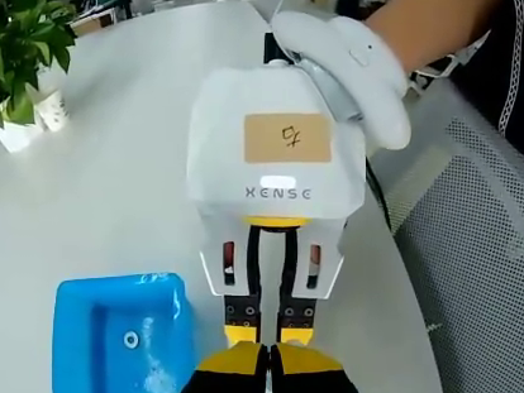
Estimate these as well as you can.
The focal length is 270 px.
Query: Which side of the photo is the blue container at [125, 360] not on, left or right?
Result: Right
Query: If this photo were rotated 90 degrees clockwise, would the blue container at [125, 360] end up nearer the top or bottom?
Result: Top
